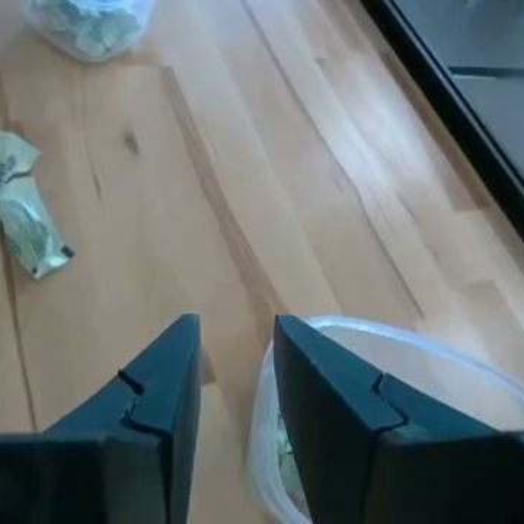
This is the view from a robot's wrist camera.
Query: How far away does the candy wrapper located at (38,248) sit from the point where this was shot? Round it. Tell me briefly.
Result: Close to 9 inches.
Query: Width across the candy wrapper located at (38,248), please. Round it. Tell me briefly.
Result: Just about 1 inch.
